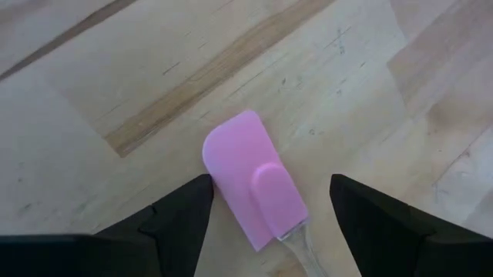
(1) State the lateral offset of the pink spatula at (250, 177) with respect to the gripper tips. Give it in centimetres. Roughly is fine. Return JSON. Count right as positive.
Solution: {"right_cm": -1}
